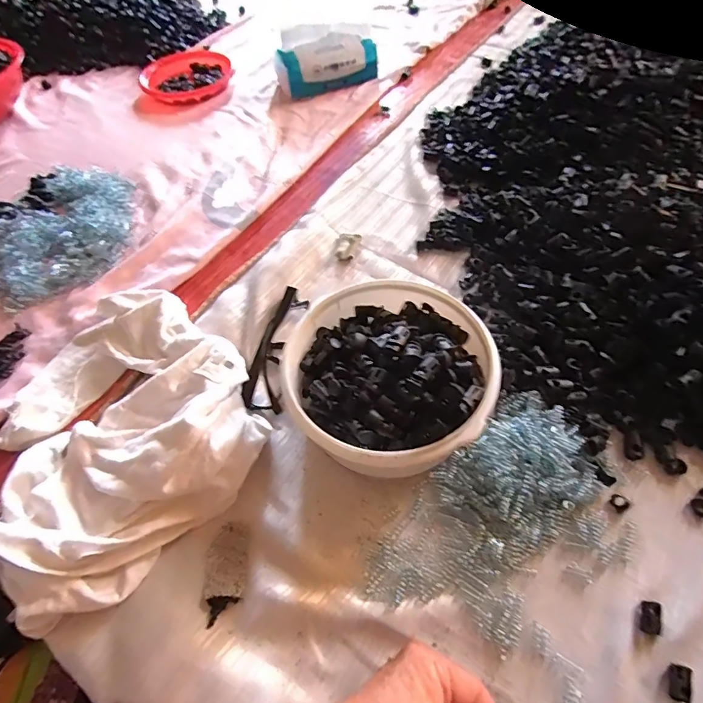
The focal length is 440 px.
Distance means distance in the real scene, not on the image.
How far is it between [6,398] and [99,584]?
221mm

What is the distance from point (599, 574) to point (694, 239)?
11.69 inches

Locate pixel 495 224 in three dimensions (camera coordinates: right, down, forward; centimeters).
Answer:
(15.9, -14.1, 49.0)

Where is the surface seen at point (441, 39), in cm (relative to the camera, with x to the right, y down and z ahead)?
(16.3, -56.6, 80.3)

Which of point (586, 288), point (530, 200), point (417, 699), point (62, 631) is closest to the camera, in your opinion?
point (417, 699)

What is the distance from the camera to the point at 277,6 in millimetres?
1045

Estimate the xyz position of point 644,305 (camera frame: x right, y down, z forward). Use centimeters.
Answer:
(25.3, -4.0, 38.3)

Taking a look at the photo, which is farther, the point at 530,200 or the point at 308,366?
the point at 530,200

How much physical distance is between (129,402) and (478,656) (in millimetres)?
334

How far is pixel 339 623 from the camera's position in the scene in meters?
0.306

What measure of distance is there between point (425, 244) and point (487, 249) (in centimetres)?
6.9

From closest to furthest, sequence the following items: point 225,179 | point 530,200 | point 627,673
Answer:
point 627,673 → point 530,200 → point 225,179

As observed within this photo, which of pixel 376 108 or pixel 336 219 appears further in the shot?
pixel 376 108

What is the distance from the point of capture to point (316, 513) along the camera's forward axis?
13.82 inches

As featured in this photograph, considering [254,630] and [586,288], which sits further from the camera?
[586,288]

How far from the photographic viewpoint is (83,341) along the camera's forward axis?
1.542 ft

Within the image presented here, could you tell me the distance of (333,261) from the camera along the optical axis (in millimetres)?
505

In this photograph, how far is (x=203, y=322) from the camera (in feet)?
1.512

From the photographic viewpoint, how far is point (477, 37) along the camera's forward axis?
81.6cm

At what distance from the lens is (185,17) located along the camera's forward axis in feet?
3.041

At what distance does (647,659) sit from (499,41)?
0.913m

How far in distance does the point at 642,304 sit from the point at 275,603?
0.383 metres

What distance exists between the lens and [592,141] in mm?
502
